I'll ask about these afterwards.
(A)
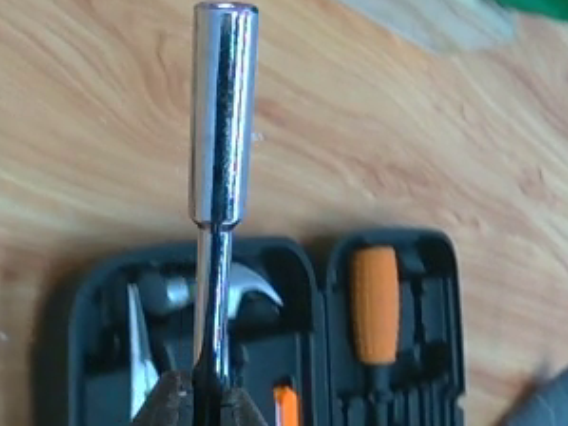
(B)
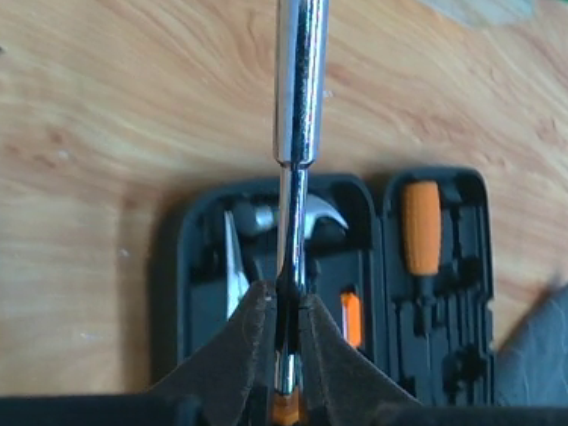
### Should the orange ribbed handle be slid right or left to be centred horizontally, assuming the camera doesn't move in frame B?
left

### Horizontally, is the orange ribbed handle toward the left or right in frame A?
right

